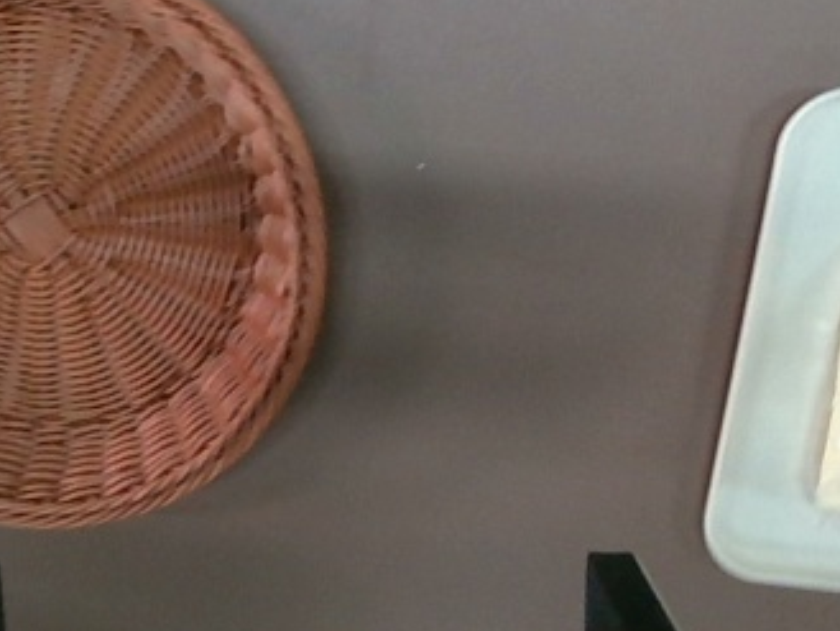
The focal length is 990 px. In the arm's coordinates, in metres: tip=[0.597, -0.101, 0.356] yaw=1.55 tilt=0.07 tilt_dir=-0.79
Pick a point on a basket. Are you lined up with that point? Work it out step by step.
Basket: at (24, 218)
Going straight down, the gripper lands at: (369, 161)
Offset right in the picture ≈ -0.178 m
Offset up in the picture ≈ -0.026 m
Picture right, in the arm's axes = (cos(yaw), sin(yaw)) = (cos(1.55), sin(1.55)) = (0.021, 1.000)
Picture up, in the arm's axes = (-sin(yaw), cos(yaw)) = (-1.000, 0.021)
Move = offset right × picture right + offset up × picture up = -0.178 × (0.021, 1.000) + (-0.026) × (-1.000, 0.021) = (0.022, -0.179) m
New position = tip + move = (0.597, -0.101) + (0.022, -0.179) = (0.619, -0.280) m
Length of the move = √(0.022² + (-0.179)²) = 0.180 m
Lined up (within 0.02 m)? 0.180 ≥ 0.02, so no
